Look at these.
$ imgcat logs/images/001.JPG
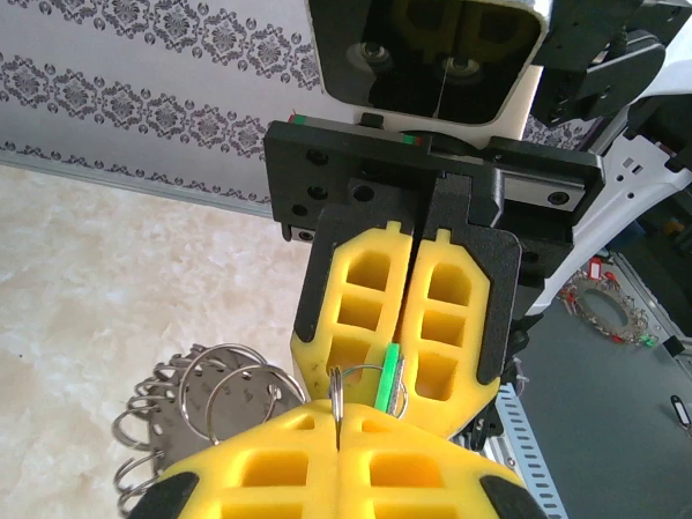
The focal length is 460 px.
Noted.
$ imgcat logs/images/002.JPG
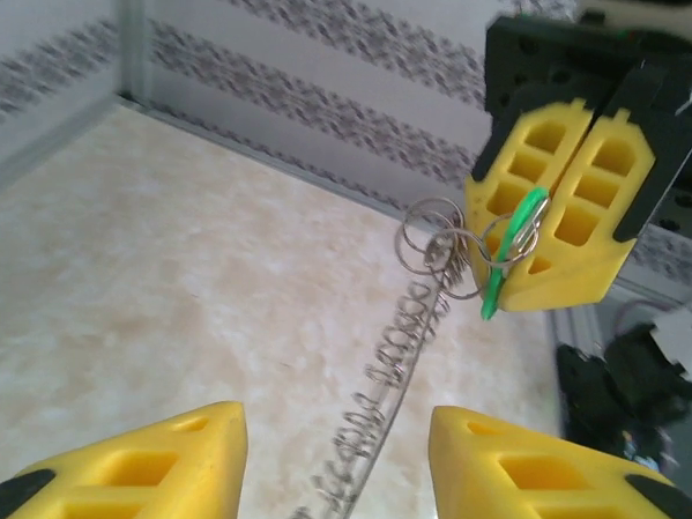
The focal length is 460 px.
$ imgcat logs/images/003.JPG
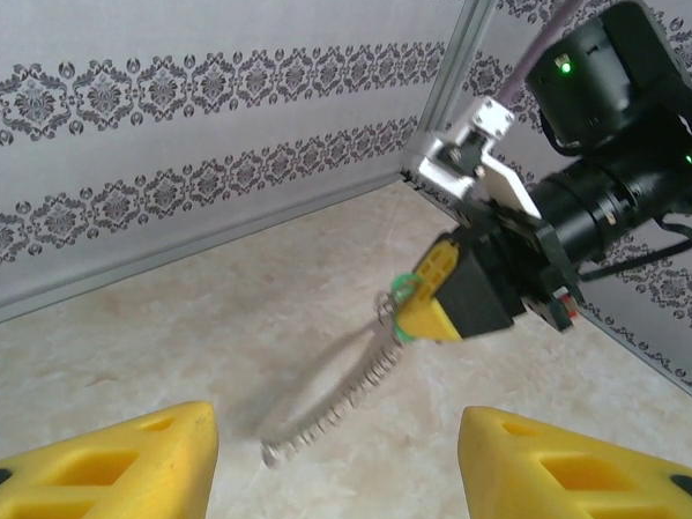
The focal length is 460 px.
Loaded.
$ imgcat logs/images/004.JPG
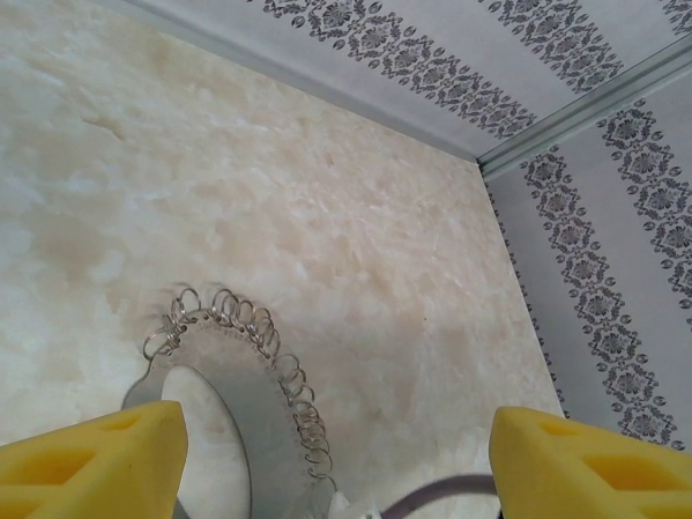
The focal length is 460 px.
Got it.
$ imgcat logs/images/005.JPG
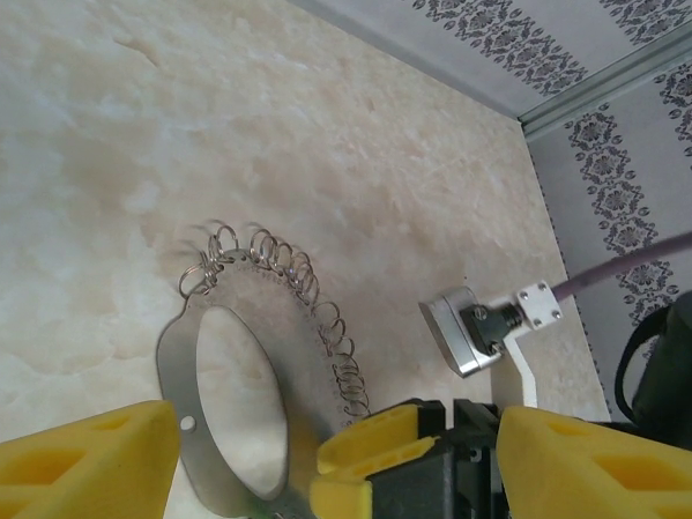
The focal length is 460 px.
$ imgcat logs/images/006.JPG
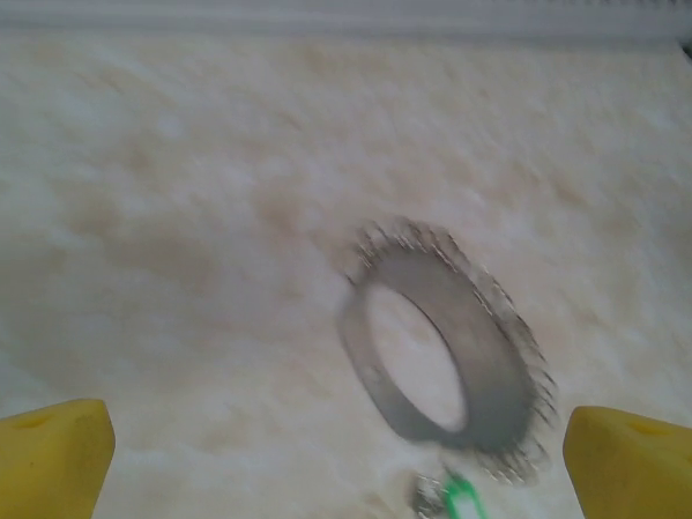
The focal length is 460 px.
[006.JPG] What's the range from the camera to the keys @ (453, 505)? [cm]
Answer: Close to 27.7 cm.
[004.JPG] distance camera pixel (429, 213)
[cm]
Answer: 59.3 cm from the camera.
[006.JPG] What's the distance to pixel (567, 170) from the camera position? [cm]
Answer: It's about 46.2 cm away.
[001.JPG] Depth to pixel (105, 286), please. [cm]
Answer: Its depth is about 50.2 cm.
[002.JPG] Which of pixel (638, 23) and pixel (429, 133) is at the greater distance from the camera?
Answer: It would be pixel (429, 133).
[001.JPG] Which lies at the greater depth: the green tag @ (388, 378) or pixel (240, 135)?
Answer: The farther one is pixel (240, 135).
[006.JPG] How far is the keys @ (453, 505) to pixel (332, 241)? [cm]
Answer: 19.8 cm
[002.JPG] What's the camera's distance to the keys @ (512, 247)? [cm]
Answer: Depth: 13.0 cm.
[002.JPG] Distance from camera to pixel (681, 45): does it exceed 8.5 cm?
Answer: Yes.
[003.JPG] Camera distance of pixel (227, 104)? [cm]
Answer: Close to 54.0 cm.
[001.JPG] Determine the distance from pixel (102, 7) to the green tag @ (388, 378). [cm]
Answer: Around 63.4 cm, point to point.
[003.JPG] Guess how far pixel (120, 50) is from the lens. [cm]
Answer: That's 41.8 cm.
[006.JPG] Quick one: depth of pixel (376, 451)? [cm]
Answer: The camera is 28.4 cm from pixel (376, 451).
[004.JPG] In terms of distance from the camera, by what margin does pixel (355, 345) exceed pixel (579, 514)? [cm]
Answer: by 34.5 cm
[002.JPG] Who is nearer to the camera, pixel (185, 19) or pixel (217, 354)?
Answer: The nearer one is pixel (217, 354).
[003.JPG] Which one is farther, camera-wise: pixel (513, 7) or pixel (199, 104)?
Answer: pixel (513, 7)
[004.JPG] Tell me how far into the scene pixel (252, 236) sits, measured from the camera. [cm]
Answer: Close to 37.2 cm.
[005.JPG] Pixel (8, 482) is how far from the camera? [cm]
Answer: Its depth is about 6.6 cm.
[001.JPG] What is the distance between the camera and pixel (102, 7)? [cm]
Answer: Around 54.2 cm.
